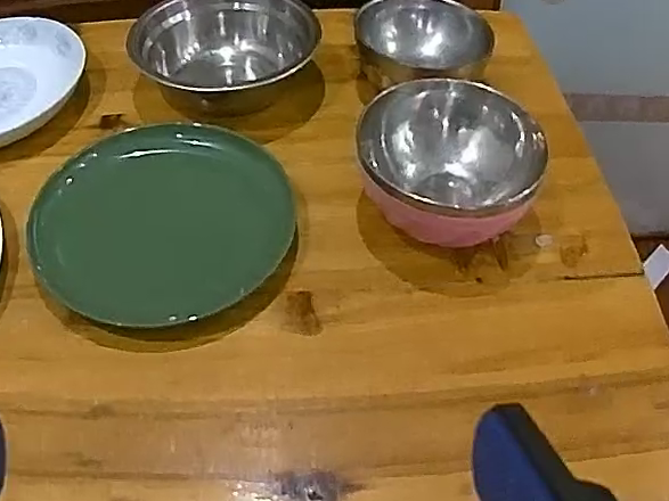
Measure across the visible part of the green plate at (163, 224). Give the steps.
Real size ≈ 18.2 cm
Edges: (25, 229), (299, 229)
Apparent size = 299 - 25 = 274 px
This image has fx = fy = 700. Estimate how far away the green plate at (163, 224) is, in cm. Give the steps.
Distance from the camera = focal length · real size / apparent size = 700 · 18.2 / 274 = 46.5 cm
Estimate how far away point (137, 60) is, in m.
0.517
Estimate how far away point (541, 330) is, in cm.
39.6
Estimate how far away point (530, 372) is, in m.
0.377
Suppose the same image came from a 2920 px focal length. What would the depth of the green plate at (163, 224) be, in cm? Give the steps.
Distance from the camera = focal length · real size / apparent size = 2920 · 18.2 / 274 = 194.0 cm
